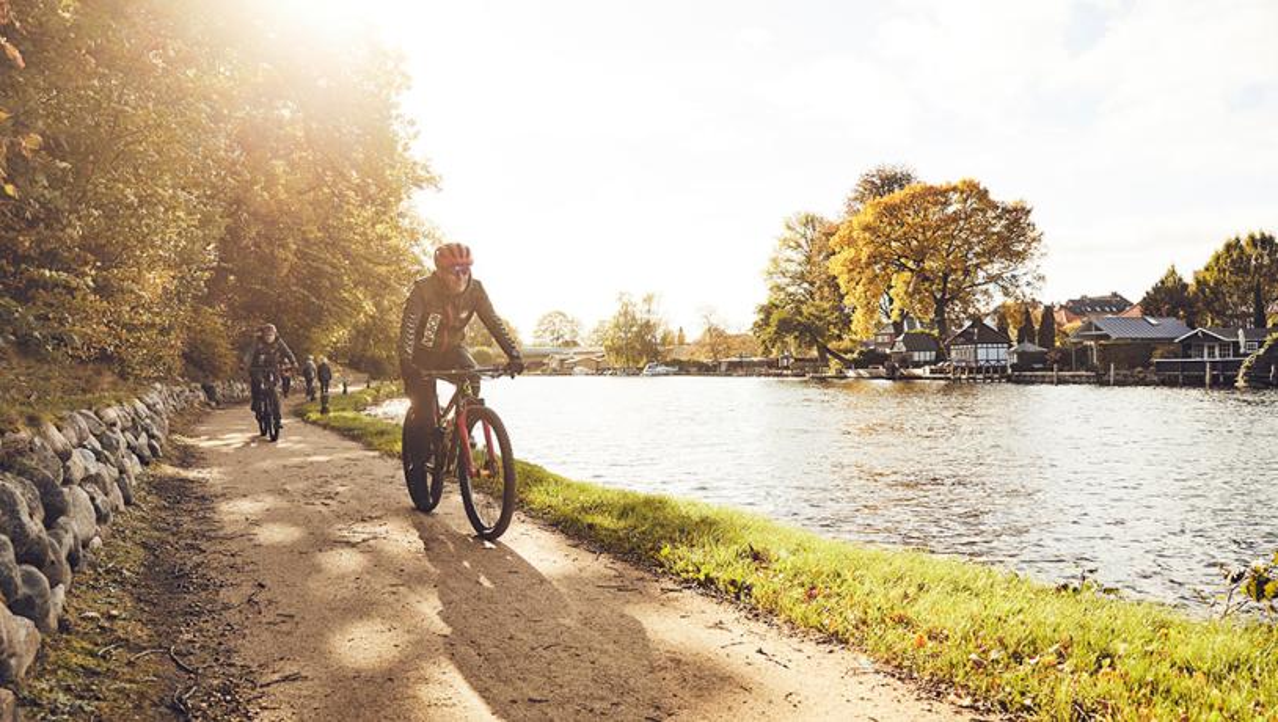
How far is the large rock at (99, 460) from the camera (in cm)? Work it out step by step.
Edge pixels: (76, 449), (117, 475)
Real span ~ 43.6 cm
Span in pixels = sqrt((117 - 76)**2 + (475 - 449)**2) = 49 px
Focal length ~ 760 px
Distance = focal length * real span / span in pixels = 760 * 43.6 / 49 = 676.2 cm
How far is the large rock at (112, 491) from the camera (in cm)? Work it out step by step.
Edge pixels: (108, 466), (118, 511)
Real span ~ 40.7 cm
Span in pixels = sqrt((118 - 108)**2 + (511 - 466)**2) = 46 px
Distance = focal length * real span / span in pixels = 760 * 40.7 / 46 = 672.4 cm
